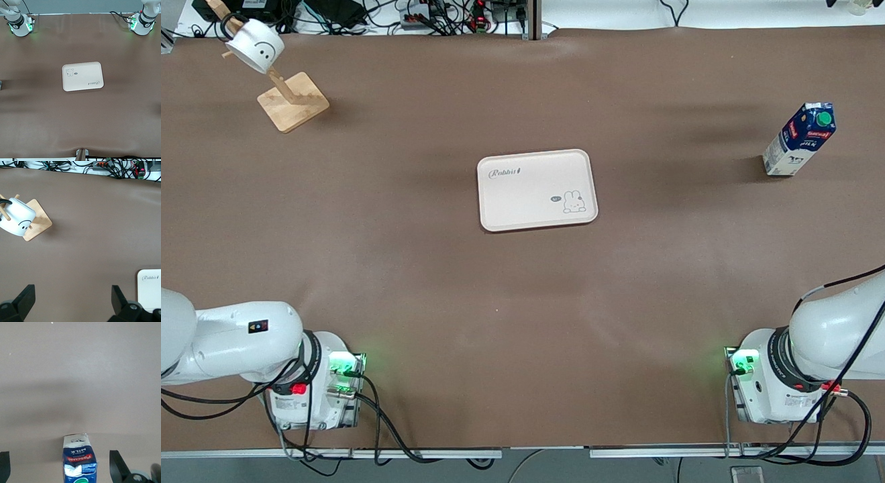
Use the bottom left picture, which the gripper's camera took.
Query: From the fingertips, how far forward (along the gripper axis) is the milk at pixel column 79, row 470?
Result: 15.8 centimetres.
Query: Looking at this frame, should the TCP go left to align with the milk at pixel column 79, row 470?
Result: No.
